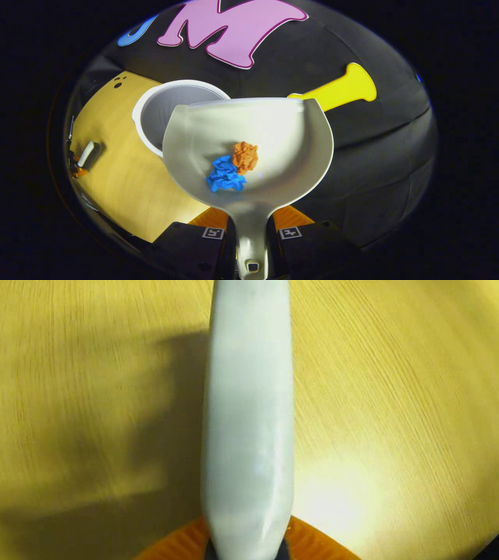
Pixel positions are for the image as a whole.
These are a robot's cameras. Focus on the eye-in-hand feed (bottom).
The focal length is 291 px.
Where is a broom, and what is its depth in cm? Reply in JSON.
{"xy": [248, 414], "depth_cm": 10.2}
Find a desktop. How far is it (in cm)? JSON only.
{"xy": [43, 369], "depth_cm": 16.9}
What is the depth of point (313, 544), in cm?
9.9
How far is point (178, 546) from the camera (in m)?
0.098
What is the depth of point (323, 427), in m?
0.185
